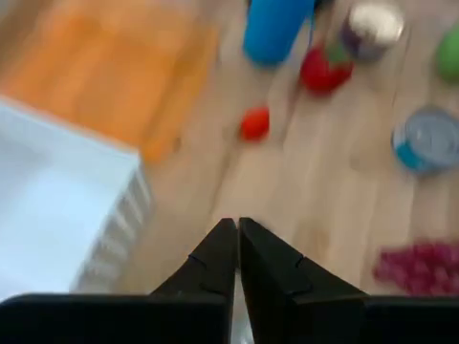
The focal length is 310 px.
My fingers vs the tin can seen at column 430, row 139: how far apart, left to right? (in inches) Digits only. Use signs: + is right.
+10.7
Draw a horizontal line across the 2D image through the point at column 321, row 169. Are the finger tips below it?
yes
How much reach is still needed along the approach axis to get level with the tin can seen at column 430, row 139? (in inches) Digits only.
11.3
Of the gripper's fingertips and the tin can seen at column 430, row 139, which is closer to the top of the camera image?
the tin can seen at column 430, row 139
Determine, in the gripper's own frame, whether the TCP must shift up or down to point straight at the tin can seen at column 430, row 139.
down
